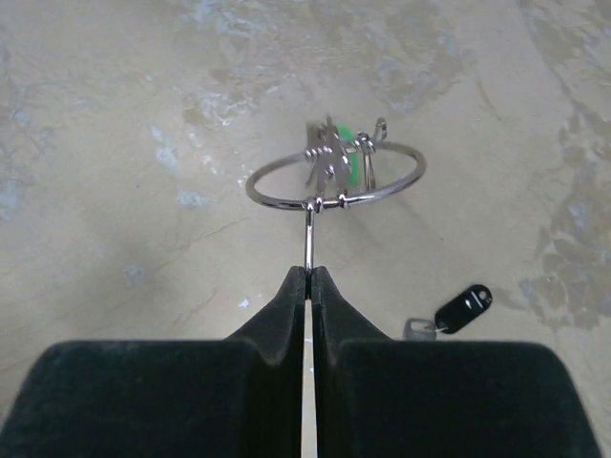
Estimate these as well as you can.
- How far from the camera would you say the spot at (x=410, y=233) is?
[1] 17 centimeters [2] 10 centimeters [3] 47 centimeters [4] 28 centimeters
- [4] 28 centimeters
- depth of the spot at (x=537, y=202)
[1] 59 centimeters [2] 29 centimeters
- [2] 29 centimeters
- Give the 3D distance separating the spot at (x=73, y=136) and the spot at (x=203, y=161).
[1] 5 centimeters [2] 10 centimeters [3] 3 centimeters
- [2] 10 centimeters
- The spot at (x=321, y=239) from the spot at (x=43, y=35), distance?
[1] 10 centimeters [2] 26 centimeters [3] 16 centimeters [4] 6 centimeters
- [2] 26 centimeters
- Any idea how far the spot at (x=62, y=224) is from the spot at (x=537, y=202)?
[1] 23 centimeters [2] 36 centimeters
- [2] 36 centimeters
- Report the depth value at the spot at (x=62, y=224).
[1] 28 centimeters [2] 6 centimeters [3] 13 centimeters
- [1] 28 centimeters
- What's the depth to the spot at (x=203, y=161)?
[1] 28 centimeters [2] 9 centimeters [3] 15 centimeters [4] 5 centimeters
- [1] 28 centimeters
